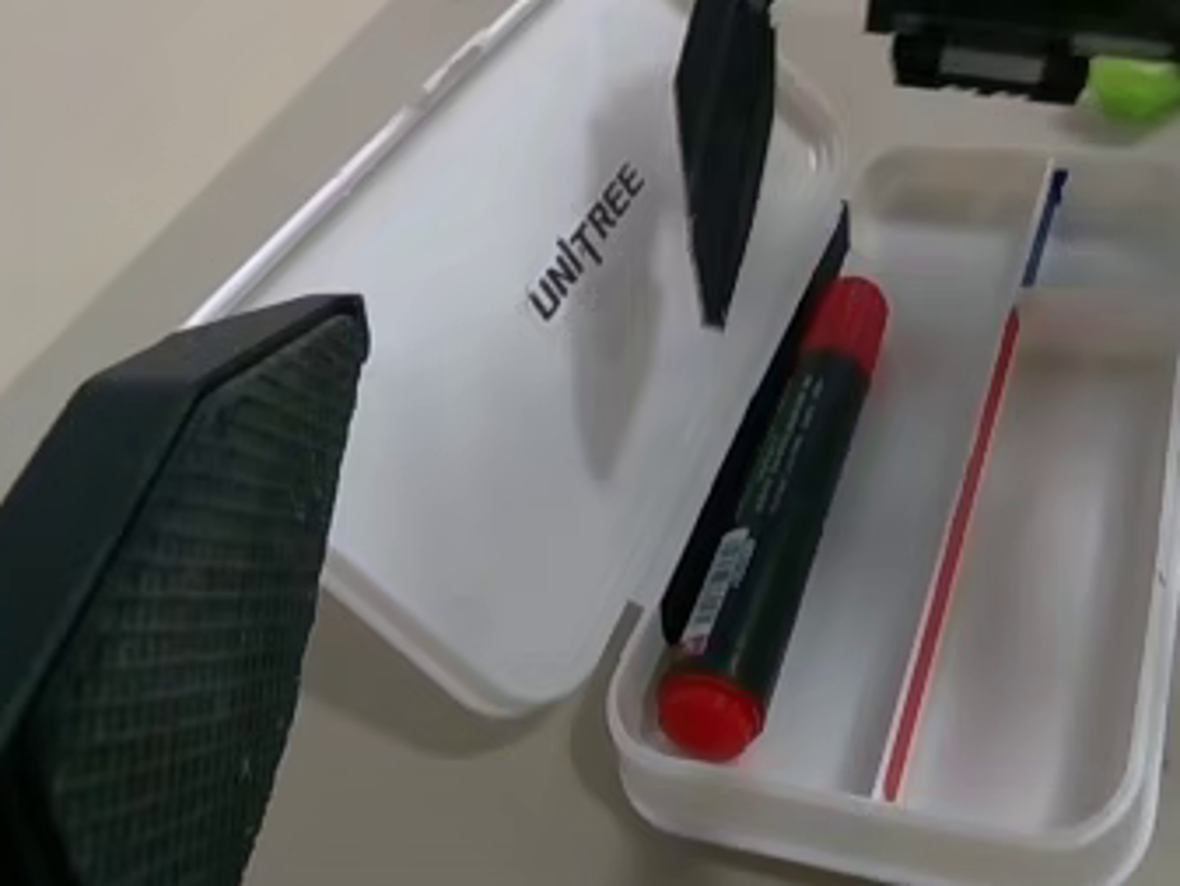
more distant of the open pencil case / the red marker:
the red marker
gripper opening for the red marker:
16 mm
